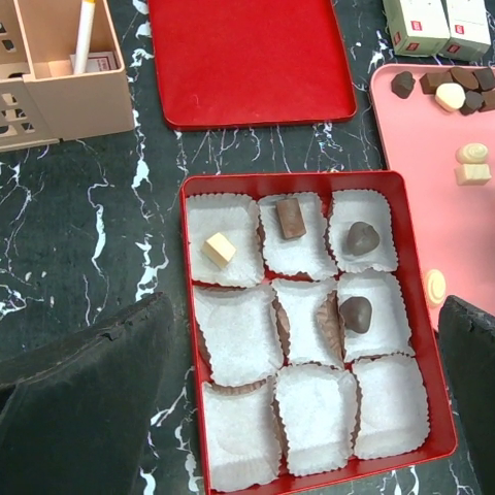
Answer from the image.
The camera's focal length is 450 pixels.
Determine the axial distance between the fingertips and the pink tray at (469, 248). Use m.
Around 0.227 meters
Is the dark chocolate at (354, 309) beyond where the jaws end up after a 0.065 meters advance along their pointing direction? Write 1 for yes and 0 for no.
1
Is the red box at (266, 185) within a radius of 0.1 meters around the gripper fingertips? Write 1 for yes and 0 for no.
0
